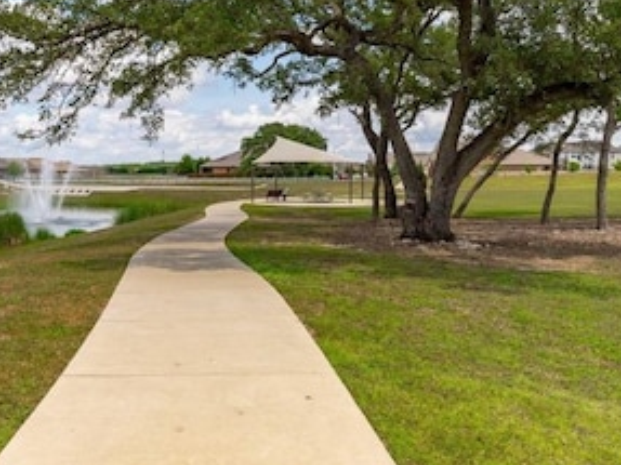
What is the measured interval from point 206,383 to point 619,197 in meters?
40.3

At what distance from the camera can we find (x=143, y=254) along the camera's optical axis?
42.7ft

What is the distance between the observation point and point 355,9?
15645 millimetres

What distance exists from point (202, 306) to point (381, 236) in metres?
9.71

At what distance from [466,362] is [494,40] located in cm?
932

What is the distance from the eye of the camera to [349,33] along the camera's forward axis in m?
15.4

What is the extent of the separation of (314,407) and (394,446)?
660 mm

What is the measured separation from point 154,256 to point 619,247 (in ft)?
32.8

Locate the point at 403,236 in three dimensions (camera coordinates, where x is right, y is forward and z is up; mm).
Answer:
(1988, 16446, -55)

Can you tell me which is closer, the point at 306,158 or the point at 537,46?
the point at 537,46

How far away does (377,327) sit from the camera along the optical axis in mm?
7646

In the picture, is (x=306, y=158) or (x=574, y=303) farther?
(x=306, y=158)

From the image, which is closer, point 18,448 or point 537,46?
point 18,448

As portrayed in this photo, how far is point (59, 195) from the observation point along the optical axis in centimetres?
4358

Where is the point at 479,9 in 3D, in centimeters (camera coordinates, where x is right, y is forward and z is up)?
(345, 1516, 469)

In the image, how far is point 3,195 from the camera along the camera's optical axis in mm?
49335

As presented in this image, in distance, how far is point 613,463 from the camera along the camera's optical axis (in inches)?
179

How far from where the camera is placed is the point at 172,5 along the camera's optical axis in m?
12.2

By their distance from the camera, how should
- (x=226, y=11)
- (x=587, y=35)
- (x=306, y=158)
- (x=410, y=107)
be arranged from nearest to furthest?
(x=226, y=11)
(x=587, y=35)
(x=410, y=107)
(x=306, y=158)

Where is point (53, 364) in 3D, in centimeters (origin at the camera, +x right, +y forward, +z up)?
(-219, 585, -112)

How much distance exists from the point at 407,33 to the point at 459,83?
1.82 meters

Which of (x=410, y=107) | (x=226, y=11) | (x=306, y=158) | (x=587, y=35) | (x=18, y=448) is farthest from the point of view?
(x=306, y=158)

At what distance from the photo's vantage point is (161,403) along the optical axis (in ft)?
16.0
